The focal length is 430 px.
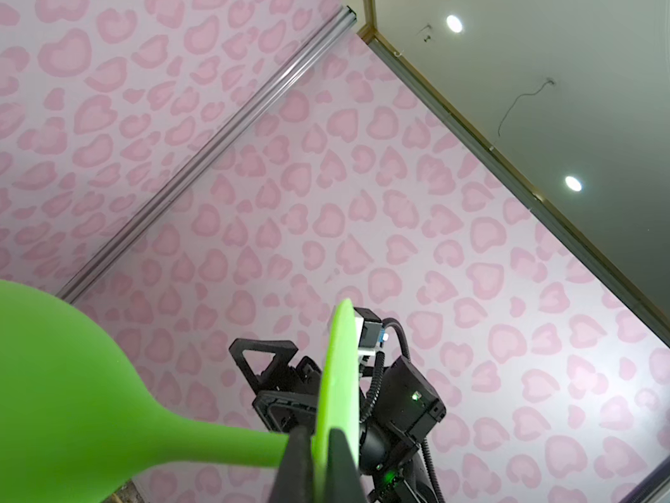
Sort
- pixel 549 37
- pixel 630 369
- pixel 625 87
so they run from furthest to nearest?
pixel 549 37, pixel 625 87, pixel 630 369

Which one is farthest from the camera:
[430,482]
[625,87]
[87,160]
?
[625,87]

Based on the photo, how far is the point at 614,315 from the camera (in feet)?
2.781

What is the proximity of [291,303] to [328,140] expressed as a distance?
0.344 m

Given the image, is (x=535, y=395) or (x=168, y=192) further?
(x=168, y=192)

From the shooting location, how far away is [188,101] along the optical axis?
777mm

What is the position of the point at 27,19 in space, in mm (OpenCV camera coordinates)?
(-368, -259, 465)

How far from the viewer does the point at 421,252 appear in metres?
0.902

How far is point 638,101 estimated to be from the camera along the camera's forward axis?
2.035 metres

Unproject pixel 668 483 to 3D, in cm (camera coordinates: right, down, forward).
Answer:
(56.2, 36.1, 79.0)

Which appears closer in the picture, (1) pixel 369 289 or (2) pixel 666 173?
(1) pixel 369 289

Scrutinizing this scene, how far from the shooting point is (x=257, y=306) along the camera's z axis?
93.8 cm

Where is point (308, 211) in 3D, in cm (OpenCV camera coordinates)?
(-6.3, -8.6, 92.9)

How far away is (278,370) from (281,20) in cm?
63.2

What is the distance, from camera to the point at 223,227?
95.0 cm

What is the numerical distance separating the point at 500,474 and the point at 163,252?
2.669 feet

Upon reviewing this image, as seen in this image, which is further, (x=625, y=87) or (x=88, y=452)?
(x=625, y=87)

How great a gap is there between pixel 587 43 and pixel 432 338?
1.859m

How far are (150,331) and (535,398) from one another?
31.94 inches

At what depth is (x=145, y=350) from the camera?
963mm

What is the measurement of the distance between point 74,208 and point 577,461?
3.388ft

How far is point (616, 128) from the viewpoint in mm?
2270

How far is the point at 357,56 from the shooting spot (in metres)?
0.921
